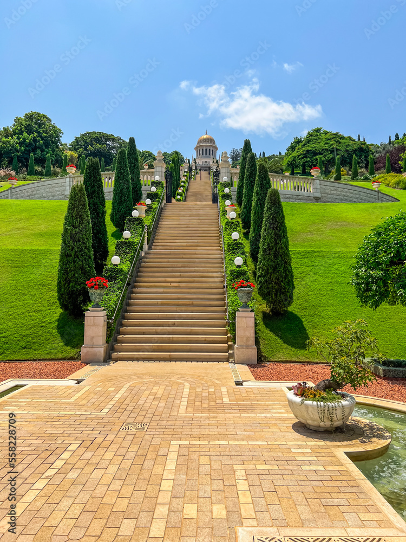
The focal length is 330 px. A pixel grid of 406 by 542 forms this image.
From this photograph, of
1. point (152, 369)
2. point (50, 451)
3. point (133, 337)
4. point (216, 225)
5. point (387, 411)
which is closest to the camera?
point (50, 451)

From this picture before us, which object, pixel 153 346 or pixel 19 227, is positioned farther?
pixel 19 227

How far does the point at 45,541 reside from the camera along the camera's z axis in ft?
9.57

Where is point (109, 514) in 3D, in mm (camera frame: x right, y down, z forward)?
(-943, 2437, 3273)

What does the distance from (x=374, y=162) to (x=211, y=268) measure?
191 ft

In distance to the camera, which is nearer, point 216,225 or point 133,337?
point 133,337

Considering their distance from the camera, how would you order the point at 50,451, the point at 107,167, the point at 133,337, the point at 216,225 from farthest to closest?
the point at 107,167 → the point at 216,225 → the point at 133,337 → the point at 50,451

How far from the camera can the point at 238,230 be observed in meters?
17.4

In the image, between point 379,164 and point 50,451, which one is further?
point 379,164

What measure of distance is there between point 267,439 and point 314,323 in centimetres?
763

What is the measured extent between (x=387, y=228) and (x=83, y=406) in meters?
9.45

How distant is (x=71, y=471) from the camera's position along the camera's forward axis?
4078mm

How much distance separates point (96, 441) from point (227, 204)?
16.5 metres

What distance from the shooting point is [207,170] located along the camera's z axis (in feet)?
230

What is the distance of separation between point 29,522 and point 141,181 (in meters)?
24.9

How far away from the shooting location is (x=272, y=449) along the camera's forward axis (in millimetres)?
4746

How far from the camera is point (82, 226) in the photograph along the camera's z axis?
42.5 feet

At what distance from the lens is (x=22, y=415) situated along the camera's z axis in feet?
19.4

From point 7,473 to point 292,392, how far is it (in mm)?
4352

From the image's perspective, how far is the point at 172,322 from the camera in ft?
39.4

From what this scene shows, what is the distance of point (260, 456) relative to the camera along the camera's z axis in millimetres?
4555

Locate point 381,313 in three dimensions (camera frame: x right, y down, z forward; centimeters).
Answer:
(687, 164, 1256)

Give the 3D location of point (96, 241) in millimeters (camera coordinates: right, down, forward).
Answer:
(-5207, -1444, 15961)
